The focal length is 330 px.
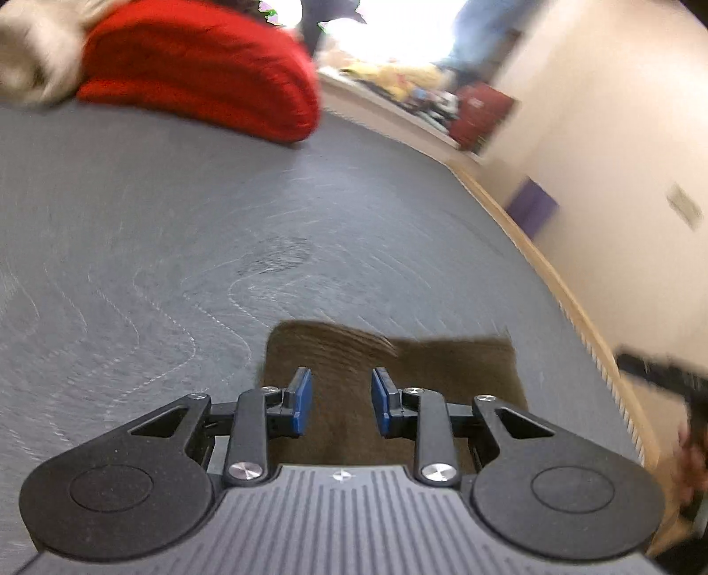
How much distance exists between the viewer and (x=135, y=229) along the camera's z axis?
38.3 centimetres

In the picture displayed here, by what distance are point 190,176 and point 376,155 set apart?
72.5 centimetres

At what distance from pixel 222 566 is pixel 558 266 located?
1.610 m

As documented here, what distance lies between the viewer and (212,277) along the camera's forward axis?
1.316ft

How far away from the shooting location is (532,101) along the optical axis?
126.2 centimetres

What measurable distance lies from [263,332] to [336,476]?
337mm

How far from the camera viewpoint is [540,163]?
1.400 m

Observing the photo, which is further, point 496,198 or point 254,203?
point 496,198

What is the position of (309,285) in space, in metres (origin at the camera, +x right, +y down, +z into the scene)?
(-0.053, -0.014, 0.479)

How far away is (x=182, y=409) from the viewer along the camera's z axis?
8.9 centimetres

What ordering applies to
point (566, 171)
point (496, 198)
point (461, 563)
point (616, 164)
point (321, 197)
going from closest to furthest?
1. point (461, 563)
2. point (321, 197)
3. point (616, 164)
4. point (566, 171)
5. point (496, 198)

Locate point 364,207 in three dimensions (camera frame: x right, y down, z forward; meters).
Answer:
(0.041, -0.201, 0.744)

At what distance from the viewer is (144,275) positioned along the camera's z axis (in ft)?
1.139

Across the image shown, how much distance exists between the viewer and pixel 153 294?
339 mm

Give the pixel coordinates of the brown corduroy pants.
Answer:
(434,367)

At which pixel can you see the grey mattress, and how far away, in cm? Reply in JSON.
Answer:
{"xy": [177, 230], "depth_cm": 42.3}

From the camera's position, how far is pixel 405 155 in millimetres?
1259

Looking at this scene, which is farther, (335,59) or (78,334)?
(335,59)

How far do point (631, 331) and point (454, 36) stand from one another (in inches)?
68.14
